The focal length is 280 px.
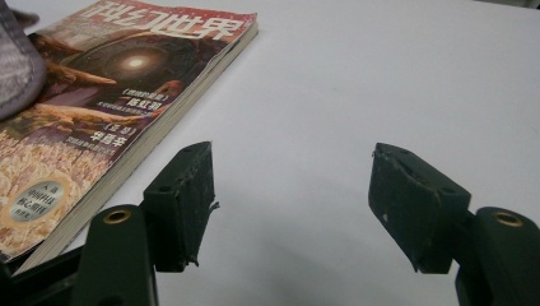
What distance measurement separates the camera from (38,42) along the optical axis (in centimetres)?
24.0

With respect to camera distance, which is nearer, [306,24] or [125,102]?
[125,102]

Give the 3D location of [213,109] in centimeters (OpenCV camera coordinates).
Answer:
(-4.0, -3.1, 19.5)

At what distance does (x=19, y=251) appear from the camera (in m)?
0.12

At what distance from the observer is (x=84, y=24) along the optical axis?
263mm

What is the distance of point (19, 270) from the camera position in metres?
0.11

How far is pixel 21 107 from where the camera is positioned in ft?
0.59

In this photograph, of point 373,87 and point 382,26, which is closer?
point 373,87

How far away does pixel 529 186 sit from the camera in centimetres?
15.7

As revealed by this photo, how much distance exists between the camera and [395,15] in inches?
12.13

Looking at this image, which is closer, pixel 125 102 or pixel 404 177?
pixel 404 177

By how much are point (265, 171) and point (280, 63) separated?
0.382ft

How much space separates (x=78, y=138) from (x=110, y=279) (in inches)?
5.77

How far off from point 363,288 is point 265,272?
43 mm

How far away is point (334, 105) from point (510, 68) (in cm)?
17.4

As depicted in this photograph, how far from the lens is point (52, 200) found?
134 mm

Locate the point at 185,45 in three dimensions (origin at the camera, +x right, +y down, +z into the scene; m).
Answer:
(-0.071, -0.091, 0.234)

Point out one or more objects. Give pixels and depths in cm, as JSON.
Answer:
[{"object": "cloth", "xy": [15, 63], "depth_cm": 19.3}]
